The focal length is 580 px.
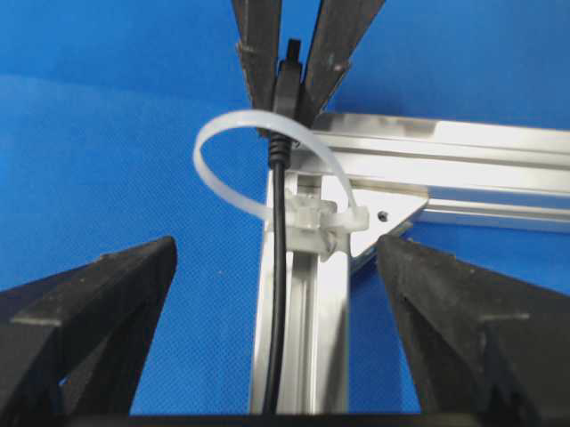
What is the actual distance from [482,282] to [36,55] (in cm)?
22.3

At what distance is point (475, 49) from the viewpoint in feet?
0.875

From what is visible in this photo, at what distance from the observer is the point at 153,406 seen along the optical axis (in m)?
0.191

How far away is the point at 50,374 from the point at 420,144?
6.06 inches

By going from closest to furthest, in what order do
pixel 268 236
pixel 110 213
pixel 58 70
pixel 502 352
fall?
1. pixel 502 352
2. pixel 268 236
3. pixel 110 213
4. pixel 58 70

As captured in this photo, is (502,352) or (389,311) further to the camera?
(389,311)

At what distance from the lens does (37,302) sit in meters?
0.100

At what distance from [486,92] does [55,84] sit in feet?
0.615

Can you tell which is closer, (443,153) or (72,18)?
(443,153)

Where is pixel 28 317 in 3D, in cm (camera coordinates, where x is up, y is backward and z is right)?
(-1.6, -9.4, -4.1)

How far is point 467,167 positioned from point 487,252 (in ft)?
0.123

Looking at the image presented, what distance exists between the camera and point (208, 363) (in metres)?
0.198

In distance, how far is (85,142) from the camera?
0.235 meters

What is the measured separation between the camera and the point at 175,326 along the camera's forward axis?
0.665 feet

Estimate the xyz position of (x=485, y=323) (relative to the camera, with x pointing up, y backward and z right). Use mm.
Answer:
(-16, -92, 32)

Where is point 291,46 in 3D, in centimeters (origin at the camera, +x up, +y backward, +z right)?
(5.5, -18.1, 0.3)

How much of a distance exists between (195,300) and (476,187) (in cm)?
10.6

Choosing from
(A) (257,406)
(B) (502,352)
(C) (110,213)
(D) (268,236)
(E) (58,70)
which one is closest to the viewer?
(B) (502,352)

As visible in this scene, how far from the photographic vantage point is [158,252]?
0.459 ft

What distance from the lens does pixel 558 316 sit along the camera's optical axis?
0.093 metres

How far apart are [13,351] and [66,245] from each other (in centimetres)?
13.8

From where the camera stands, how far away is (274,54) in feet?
0.549

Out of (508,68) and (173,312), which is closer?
(173,312)
